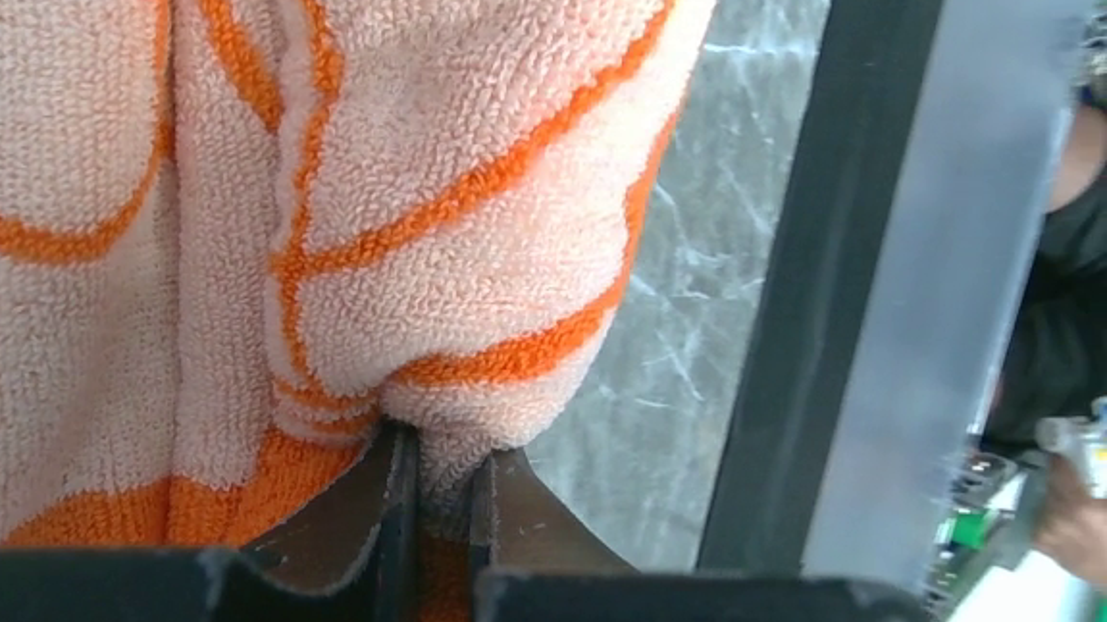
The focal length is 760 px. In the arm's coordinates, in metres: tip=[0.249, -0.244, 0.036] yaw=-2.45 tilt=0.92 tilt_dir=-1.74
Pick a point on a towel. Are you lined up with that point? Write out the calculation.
Towel: at (266, 160)
Spot straight below the gripper: (358, 376)
Offset right in the picture ≈ -0.032 m
Offset up in the picture ≈ 0.052 m
Picture right, in the arm's axes = (cos(yaw), sin(yaw)) = (cos(-2.45), sin(-2.45)) = (-0.770, -0.638)
Picture up, in the arm's axes = (-sin(yaw), cos(yaw)) = (0.638, -0.770)
Move = offset right × picture right + offset up × picture up = -0.032 × (-0.770, -0.638) + 0.052 × (0.638, -0.770) = (0.058, -0.020) m
New position = tip + move = (0.249, -0.244) + (0.058, -0.020) = (0.307, -0.264) m
Length of the move = √(0.058² + (-0.020)²) = 0.061 m
Lined up (within 0.02 m)? 0.061 ≥ 0.02, so no
